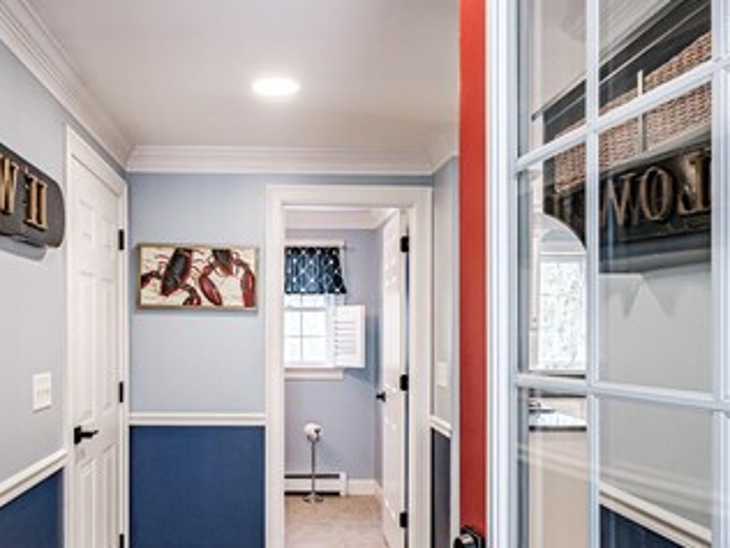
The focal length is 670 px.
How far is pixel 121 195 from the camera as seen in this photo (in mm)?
3359

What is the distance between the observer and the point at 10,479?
6.11 ft

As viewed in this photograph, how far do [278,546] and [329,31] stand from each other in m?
2.66

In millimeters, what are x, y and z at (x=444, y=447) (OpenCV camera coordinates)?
(384, 874, 3391)

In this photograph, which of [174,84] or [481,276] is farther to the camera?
[174,84]

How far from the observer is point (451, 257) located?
3449 mm

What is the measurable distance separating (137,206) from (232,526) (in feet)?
5.87

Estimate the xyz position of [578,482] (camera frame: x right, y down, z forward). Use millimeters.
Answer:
(275, 274, 904)

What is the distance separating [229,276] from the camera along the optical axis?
352 cm

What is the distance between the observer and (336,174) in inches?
145

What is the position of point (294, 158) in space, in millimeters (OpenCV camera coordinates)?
(-394, -615, 3610)

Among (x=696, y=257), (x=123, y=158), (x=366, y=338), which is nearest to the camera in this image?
(x=696, y=257)

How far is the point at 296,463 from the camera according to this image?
5507mm

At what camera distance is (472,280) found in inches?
42.4

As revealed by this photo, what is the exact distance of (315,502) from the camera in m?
5.18

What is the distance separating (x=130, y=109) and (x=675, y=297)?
2.58m

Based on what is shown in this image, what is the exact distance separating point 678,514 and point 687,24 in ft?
1.76

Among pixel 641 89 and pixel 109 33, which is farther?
pixel 109 33

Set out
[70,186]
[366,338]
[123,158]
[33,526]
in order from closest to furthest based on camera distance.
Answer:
[33,526] < [70,186] < [123,158] < [366,338]

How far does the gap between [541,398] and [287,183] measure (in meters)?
2.84

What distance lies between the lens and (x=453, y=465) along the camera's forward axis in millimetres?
3154

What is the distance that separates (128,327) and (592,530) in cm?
298

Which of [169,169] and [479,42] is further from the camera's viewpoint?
[169,169]
